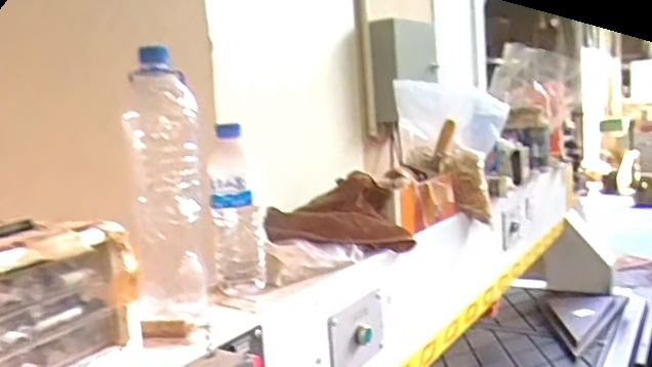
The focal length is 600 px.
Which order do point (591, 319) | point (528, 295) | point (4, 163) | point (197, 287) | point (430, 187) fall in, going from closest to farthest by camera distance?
point (197, 287) < point (430, 187) < point (4, 163) < point (591, 319) < point (528, 295)

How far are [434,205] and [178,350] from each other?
24.14 inches

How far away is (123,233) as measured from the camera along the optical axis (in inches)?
22.21

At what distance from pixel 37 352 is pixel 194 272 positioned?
20.1 cm

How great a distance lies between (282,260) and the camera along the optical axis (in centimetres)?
80.1

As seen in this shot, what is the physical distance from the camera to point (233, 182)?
29.39 inches

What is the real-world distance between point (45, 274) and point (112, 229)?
0.233 ft

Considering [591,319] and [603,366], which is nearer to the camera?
[603,366]

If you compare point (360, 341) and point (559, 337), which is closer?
point (360, 341)

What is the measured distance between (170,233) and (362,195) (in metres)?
0.394

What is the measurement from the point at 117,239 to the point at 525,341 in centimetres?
145.9

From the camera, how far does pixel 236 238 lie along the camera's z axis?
29.84 inches

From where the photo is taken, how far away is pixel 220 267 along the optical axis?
770mm

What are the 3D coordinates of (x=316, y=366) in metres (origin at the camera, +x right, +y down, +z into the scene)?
(-0.013, 0.239, 0.788)

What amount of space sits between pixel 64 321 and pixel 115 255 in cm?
7.3

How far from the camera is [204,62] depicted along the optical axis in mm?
2374

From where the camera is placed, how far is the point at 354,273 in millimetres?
879

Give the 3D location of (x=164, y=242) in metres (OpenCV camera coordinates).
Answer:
(-0.175, 0.064, 0.654)

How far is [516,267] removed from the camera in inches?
63.69

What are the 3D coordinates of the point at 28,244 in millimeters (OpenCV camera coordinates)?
(-240, 49, 485)

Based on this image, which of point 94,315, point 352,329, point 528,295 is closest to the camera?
point 94,315

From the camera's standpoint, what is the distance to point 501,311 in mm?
1979

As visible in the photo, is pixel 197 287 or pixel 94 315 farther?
pixel 197 287
